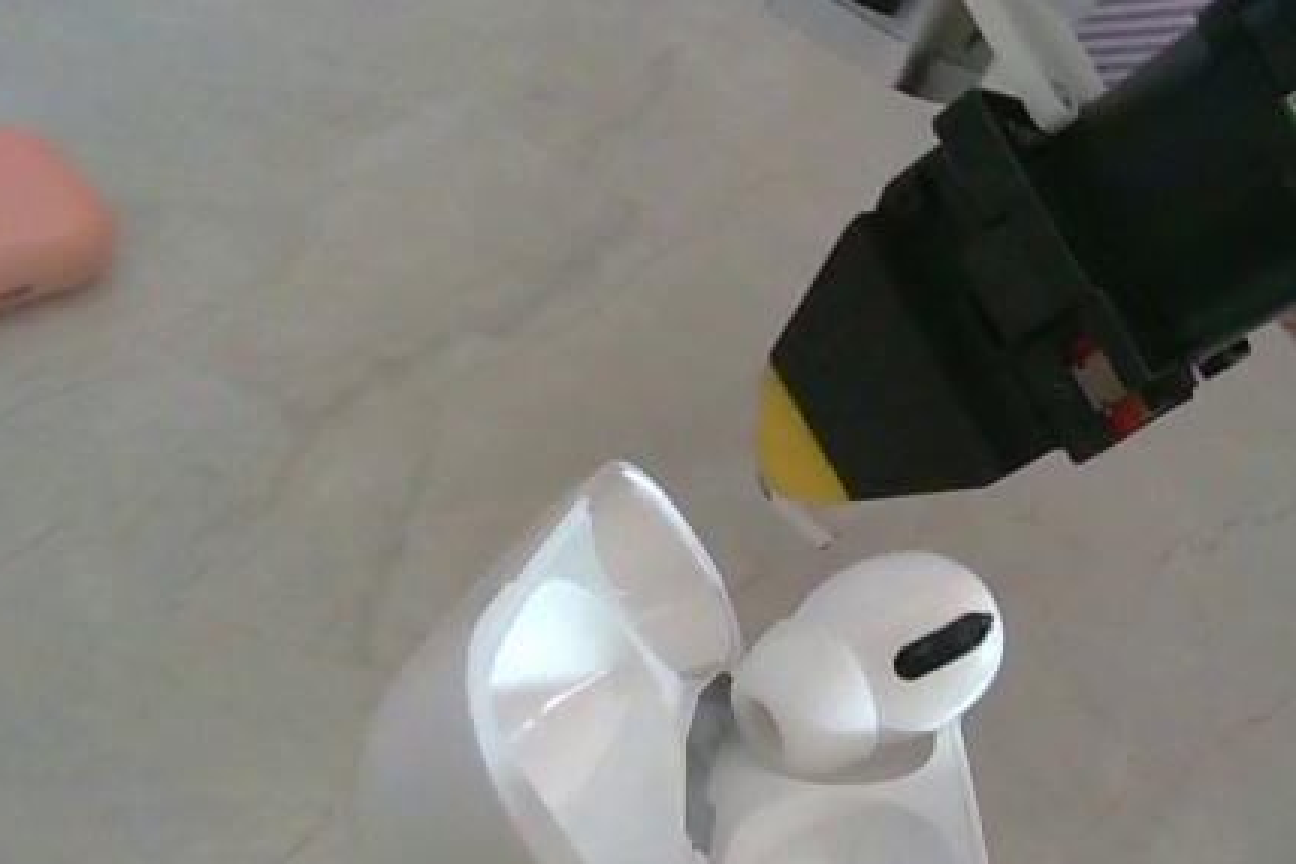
- If I flick the white earbud seen at (886, 654) sideways toward whichever left-or-right border of the image is closest, does it go right or left?
= right
- In standard pixel coordinates, does the lid seen at (524, 789) have a smaller x-coordinate than the white earbud seen at (886, 654)?
= yes
- A laser rangefinder at the camera fires one pulse that strikes both the lid seen at (524, 789) and the white earbud seen at (886, 654). Does the reflection off the lid seen at (524, 789) come back earlier?
= yes
- Would the lid seen at (524, 789) need a longer hook than the white earbud seen at (886, 654) to pull it in to the camera?
= no
